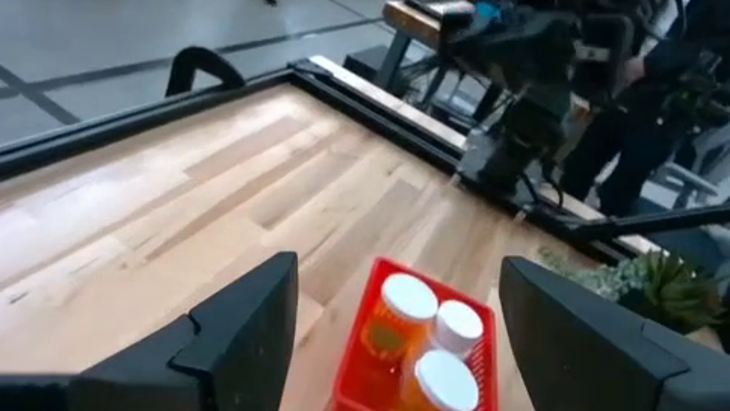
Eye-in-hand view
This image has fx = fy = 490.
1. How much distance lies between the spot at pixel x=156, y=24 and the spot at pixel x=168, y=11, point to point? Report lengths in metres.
0.29 m or so.
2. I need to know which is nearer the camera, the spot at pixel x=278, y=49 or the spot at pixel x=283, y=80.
The spot at pixel x=283, y=80, I think.
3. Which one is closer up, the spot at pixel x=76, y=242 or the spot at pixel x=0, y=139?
That's the spot at pixel x=76, y=242.
